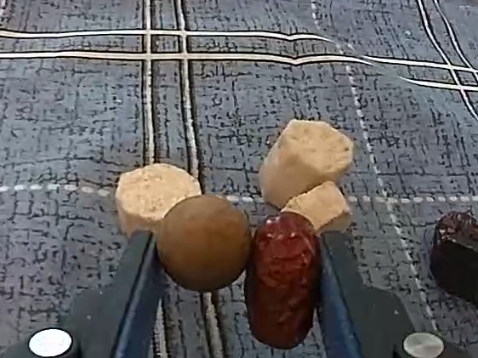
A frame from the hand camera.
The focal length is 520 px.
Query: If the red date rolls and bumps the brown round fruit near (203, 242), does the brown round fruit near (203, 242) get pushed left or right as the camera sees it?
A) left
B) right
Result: A)
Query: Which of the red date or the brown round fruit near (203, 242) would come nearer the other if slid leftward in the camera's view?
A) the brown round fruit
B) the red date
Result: B)
